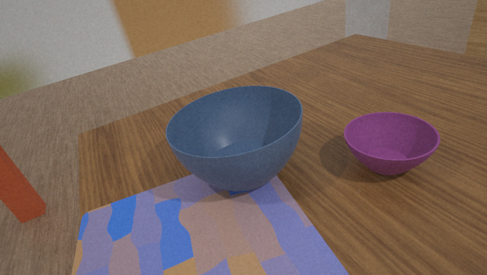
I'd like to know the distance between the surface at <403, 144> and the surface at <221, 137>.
25 cm.
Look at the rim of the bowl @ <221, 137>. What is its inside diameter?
17 cm.
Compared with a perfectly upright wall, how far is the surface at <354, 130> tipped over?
24 degrees.
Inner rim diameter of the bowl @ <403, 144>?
10 cm.
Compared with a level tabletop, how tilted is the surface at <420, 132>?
64 degrees.
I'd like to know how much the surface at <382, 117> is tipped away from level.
74 degrees.
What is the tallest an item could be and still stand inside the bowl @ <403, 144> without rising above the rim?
4 cm.
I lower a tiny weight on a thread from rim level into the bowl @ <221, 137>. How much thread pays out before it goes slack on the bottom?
8 cm.
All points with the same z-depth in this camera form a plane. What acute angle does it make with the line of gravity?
33 degrees.
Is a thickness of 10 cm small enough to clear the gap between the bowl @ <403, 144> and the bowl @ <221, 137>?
No.
